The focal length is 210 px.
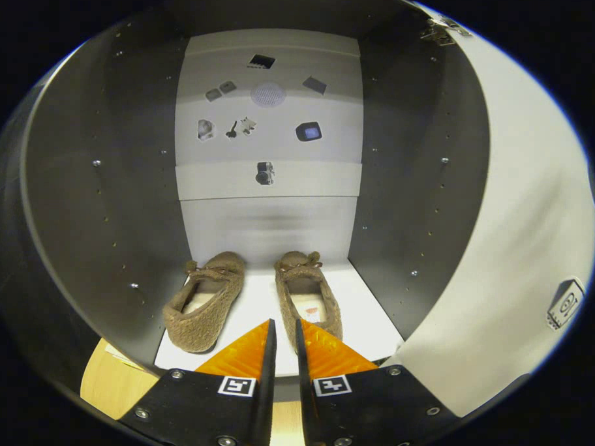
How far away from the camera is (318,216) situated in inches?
16.32

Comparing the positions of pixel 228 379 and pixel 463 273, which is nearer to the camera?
pixel 228 379

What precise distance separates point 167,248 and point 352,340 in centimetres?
32.4

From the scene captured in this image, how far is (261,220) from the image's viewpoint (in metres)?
0.401

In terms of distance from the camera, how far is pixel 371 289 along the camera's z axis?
1.169 ft

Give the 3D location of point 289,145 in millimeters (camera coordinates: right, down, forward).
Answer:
(-13, -157, 356)

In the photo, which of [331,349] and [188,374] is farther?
[331,349]

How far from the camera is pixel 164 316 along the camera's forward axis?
0.606 feet

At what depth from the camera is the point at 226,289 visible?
262 millimetres

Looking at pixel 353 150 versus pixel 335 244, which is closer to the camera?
pixel 353 150

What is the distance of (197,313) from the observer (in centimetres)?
19.6

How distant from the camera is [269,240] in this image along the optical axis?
419 millimetres

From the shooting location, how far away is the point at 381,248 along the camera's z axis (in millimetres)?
329

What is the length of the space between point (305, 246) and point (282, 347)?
0.244m

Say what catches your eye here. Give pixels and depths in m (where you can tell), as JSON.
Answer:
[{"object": "hinge", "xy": [438, 30]}, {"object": "open shoe cabinet", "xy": [122, 205], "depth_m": 0.179}, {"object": "cabinet door", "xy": [513, 238]}, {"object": "pale back panel", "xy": [269, 120], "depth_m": 0.333}]

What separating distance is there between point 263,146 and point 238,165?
5.9 centimetres

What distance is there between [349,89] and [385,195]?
0.802ft

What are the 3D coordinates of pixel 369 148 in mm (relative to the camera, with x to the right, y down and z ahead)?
(129, -152, 346)
